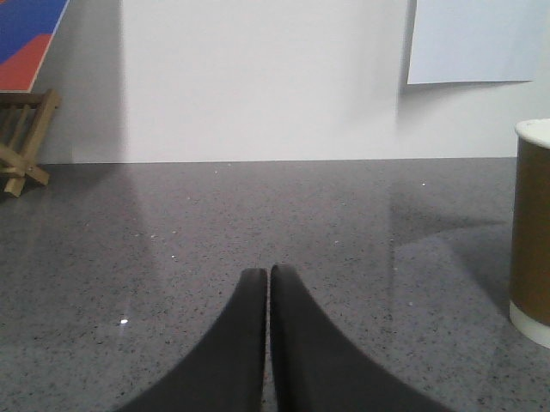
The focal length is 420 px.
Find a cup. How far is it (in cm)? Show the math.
Pixel: (530, 233)
Edges: (529, 120), (529, 338)
Size in the image = 338 - 120 = 218 px
Physical size ≈ 13.7 cm
Distance from the camera = focal length * physical size / size in the image = 420 * 13.7 / 218 = 26.4 cm
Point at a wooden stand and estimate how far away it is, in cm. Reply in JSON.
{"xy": [21, 142], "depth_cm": 59.7}
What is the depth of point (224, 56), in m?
0.608
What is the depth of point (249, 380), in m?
0.066
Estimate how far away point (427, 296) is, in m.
0.300
